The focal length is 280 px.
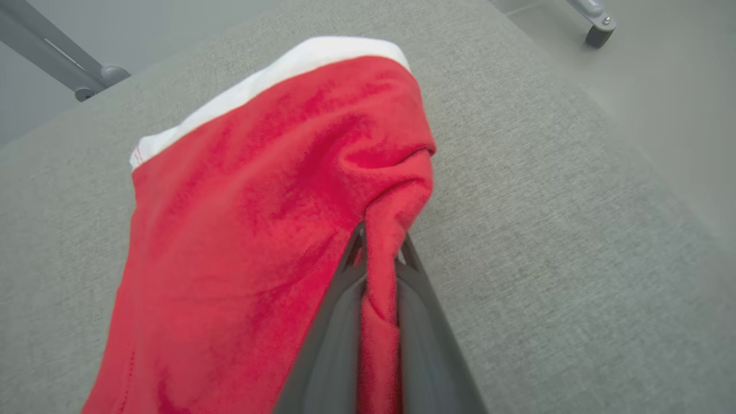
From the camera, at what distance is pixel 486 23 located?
212 millimetres

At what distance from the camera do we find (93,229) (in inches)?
7.24

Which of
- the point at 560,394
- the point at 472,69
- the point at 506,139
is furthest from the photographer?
the point at 472,69

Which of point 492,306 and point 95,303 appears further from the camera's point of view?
point 95,303

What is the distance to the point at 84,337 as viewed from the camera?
0.155 metres

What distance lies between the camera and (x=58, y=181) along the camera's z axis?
20.8cm

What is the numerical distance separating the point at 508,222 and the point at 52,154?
354 millimetres

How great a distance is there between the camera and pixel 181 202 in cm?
15.6

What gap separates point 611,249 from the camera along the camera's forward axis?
142mm

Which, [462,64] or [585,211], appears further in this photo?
[462,64]

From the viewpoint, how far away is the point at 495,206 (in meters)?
0.158

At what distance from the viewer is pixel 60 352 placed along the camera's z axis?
0.154m

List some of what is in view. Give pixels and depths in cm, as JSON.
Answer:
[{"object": "garment", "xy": [253, 219], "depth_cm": 14.1}]

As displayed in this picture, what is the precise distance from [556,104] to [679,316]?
0.132 metres

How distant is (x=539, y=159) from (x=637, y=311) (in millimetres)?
90

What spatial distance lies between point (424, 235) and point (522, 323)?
63 mm

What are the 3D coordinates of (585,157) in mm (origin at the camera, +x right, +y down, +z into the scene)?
(127, -28, 162)

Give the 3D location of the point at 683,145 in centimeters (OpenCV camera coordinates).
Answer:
(58.1, -10.9, 48.9)
